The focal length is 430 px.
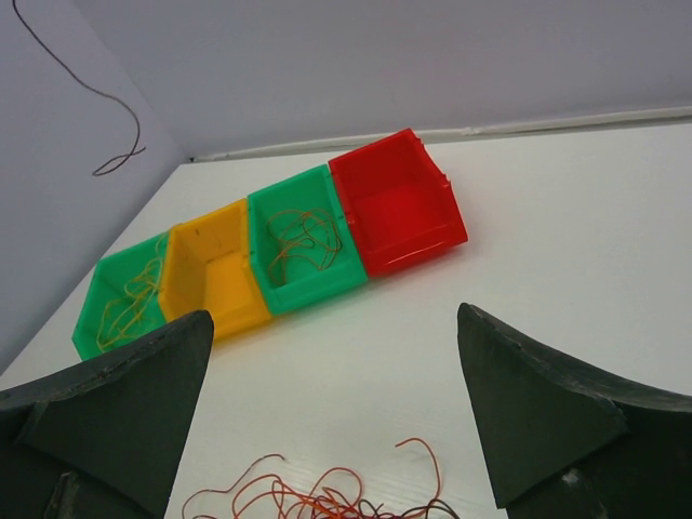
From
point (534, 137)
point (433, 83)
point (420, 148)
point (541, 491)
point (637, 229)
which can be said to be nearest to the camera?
point (541, 491)

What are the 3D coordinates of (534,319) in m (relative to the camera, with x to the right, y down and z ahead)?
(0.180, 0.055, 0.412)

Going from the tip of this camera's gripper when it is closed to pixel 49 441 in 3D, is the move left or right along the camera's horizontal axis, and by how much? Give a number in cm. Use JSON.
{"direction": "left", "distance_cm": 4.4}

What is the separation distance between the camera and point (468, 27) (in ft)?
1.812

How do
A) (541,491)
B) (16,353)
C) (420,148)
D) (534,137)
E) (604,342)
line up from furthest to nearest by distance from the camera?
(16,353)
(534,137)
(420,148)
(604,342)
(541,491)

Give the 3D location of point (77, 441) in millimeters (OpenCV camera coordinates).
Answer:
(-49, 32, 76)

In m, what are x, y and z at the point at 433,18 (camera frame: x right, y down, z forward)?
(0.112, -0.321, 0.559)

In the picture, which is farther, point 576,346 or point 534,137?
point 534,137

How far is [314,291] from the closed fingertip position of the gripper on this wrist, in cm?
34.2

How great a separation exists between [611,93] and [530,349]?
59.6 cm

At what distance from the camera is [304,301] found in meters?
0.491

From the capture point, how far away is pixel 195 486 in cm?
41.8

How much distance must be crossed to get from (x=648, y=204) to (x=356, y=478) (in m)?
0.409

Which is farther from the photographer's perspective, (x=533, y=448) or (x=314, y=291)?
(x=314, y=291)

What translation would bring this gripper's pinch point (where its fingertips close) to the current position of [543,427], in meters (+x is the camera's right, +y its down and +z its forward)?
(0.044, 0.014, -0.065)

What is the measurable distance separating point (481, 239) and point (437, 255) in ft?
0.179

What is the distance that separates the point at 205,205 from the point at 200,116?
0.213m

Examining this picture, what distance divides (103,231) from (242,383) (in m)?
0.503

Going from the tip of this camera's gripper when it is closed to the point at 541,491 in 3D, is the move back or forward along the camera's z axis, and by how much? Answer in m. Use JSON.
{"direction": "back", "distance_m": 0.064}

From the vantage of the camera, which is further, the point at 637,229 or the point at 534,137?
the point at 534,137

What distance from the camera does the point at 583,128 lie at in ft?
1.899

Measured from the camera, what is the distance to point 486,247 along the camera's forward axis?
491 millimetres

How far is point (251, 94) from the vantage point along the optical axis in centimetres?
76.5

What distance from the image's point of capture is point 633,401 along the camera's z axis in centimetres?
6.6

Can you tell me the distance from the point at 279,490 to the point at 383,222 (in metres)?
0.336

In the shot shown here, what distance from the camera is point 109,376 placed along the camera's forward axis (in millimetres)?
87

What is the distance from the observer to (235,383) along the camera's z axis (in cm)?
48.4
